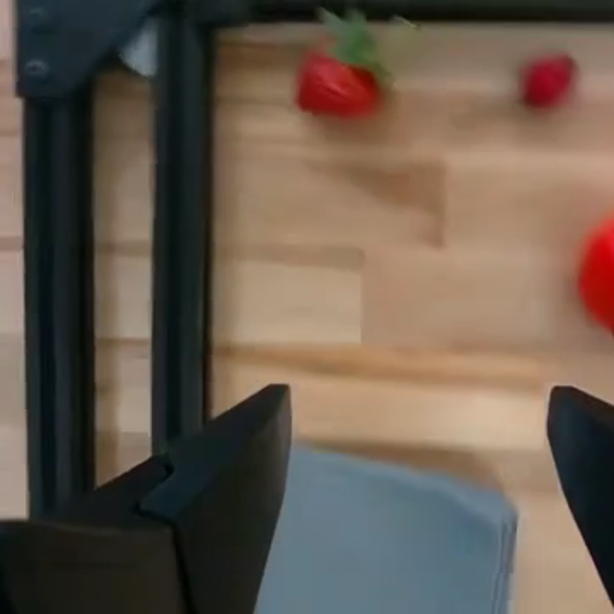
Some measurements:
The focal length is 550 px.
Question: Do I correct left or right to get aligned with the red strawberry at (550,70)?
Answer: Right.

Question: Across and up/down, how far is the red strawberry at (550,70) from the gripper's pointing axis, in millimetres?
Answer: 63 mm right, then 72 mm up.

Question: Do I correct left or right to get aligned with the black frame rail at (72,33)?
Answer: Left.

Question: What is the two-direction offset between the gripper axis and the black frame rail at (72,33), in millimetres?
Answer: 130 mm left, then 86 mm up.

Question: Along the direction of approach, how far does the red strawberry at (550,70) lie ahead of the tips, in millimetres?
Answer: Approximately 151 mm.

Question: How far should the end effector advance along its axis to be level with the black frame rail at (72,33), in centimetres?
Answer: Approximately 14.6 cm.

